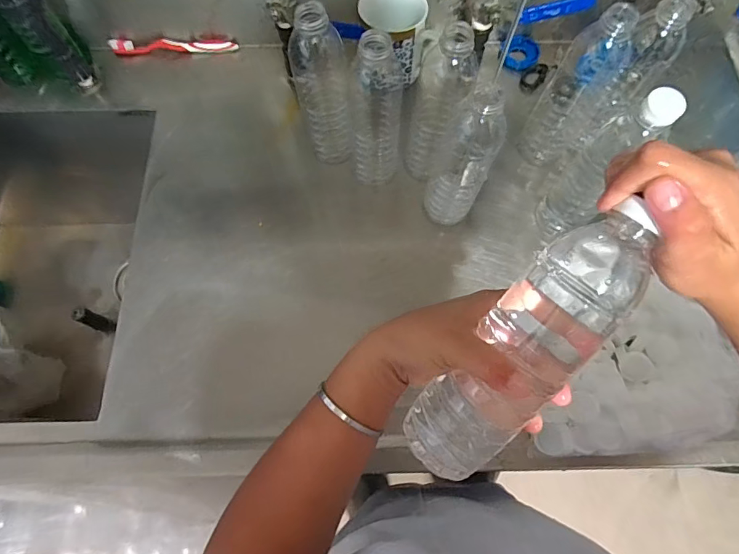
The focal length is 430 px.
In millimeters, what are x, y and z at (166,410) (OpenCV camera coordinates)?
(-228, 150, 478)

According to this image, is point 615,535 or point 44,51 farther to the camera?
point 615,535

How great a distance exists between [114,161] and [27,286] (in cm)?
31.9

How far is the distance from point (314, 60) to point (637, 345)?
1.516 ft

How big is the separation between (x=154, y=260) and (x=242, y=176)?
0.510 ft

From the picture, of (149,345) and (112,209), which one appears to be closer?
(149,345)

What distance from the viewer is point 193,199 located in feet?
1.788

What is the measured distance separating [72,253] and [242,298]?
62.8 centimetres

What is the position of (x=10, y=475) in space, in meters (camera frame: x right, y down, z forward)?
(-0.395, 0.218, 0.467)

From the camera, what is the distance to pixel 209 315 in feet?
1.711

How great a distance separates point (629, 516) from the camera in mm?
1208

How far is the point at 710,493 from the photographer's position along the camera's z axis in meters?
1.206

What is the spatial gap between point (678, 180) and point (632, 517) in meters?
1.365

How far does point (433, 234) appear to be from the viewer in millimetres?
583

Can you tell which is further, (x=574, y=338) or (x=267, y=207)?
(x=267, y=207)

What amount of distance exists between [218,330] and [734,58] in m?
0.840

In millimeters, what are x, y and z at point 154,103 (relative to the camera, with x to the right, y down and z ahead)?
(-318, -256, 629)

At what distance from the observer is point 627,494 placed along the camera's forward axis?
4.037 ft

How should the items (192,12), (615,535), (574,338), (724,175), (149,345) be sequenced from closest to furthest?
(724,175)
(574,338)
(149,345)
(192,12)
(615,535)

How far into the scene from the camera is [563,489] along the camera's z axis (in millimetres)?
1214

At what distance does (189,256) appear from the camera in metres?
0.535

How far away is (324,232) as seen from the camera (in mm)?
571

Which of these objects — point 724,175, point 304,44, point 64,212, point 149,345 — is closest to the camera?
point 724,175
